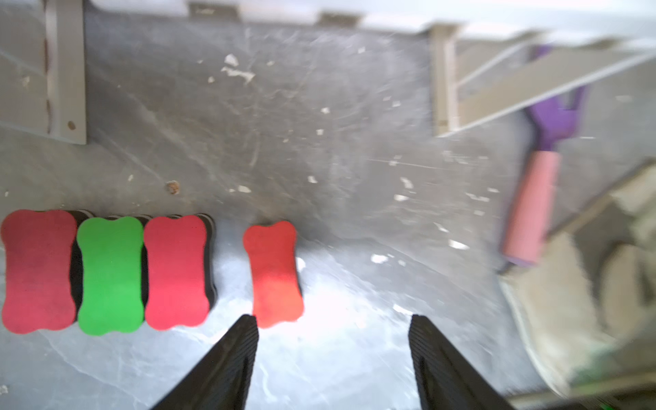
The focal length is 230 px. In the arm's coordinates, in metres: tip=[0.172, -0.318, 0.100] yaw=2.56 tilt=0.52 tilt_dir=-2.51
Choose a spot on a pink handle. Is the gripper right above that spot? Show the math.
Pink handle: pixel (531, 212)
Going straight down, the gripper lands at: (307, 265)
Offset right in the image ≈ 0.205 m
Offset up in the image ≈ 0.039 m
Image right, in the arm's axes = (cos(yaw), sin(yaw)) = (cos(2.56), sin(2.56)) = (-0.836, 0.549)
Image up, in the arm's axes = (-sin(yaw), cos(yaw)) = (-0.549, -0.836)
Move = offset right · image right + offset up · image up = 0.205 · (-0.836, 0.549) + 0.039 · (-0.549, -0.836) = (-0.193, 0.080) m
New position = tip + move = (0.172, -0.318) + (-0.193, 0.080) = (-0.021, -0.238) m
Distance to move = √((-0.193)² + 0.080²) = 0.209 m
Lined up (within 0.02 m)? 0.209 ≥ 0.02, so no
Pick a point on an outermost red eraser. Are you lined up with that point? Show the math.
Outermost red eraser: pixel (270, 242)
Going straight down, the gripper lands at: (307, 265)
Offset right in the image ≈ -0.029 m
Offset up in the image ≈ 0.022 m
Image right, in the arm's axes = (cos(yaw), sin(yaw)) = (cos(2.56), sin(2.56)) = (-0.836, 0.549)
Image up, in the arm's axes = (-sin(yaw), cos(yaw)) = (-0.549, -0.836)
Move = offset right · image right + offset up · image up = -0.029 · (-0.836, 0.549) + 0.022 · (-0.549, -0.836) = (0.012, -0.034) m
New position = tip + move = (0.172, -0.318) + (0.012, -0.034) = (0.184, -0.352) m
Distance to move = √(0.012² + (-0.034)²) = 0.036 m
Lined up (within 0.02 m)? 0.036 ≥ 0.02, so no
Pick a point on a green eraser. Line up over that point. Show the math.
Green eraser: pixel (110, 241)
Going straight down, the gripper lands at: (307, 265)
Offset right in the image ≈ -0.133 m
Offset up in the image ≈ 0.025 m
Image right, in the arm's axes = (cos(yaw), sin(yaw)) = (cos(2.56), sin(2.56)) = (-0.836, 0.549)
Image up, in the arm's axes = (-sin(yaw), cos(yaw)) = (-0.549, -0.836)
Move = offset right · image right + offset up · image up = -0.133 · (-0.836, 0.549) + 0.025 · (-0.549, -0.836) = (0.097, -0.094) m
New position = tip + move = (0.172, -0.318) + (0.097, -0.094) = (0.269, -0.412) m
Distance to move = √(0.097² + (-0.094)²) = 0.135 m
Already lined up (within 0.02 m)? 0.135 ≥ 0.02, so no
